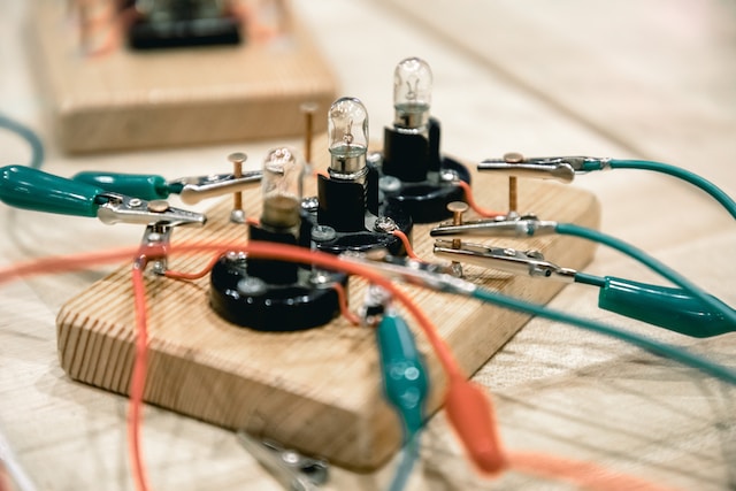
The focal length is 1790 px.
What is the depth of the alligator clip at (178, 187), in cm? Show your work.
Edges: (74, 180), (261, 180)
Physical size ≈ 4.9 cm
Apparent size = 261 − 74 = 187 px
Depth = focal length × physical size / apparent size = 1790 × 4.9 / 187 = 46.9 cm
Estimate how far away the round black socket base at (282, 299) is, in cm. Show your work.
Edges: (209, 287), (340, 309)
Physical size ≈ 3.1 cm
Apparent size = √((340 − 209)² + (309 − 287)²) = 133 px
Depth = focal length × physical size / apparent size = 1790 × 3.1 / 133 = 41.7 cm
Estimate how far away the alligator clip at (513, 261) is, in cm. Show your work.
Edges: (433, 246), (576, 271)
Physical size ≈ 3.6 cm
Apparent size = √((576 − 433)² + (271 − 246)²) = 145 px
Depth = focal length × physical size / apparent size = 1790 × 3.6 / 145 = 44.4 cm
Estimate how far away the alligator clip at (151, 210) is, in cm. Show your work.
Edges: (96, 212), (205, 216)
Physical size ≈ 2.7 cm
Apparent size = √((205 − 96)² + (216 − 212)²) = 109 px
Depth = focal length × physical size / apparent size = 1790 × 2.7 / 109 = 44.3 cm
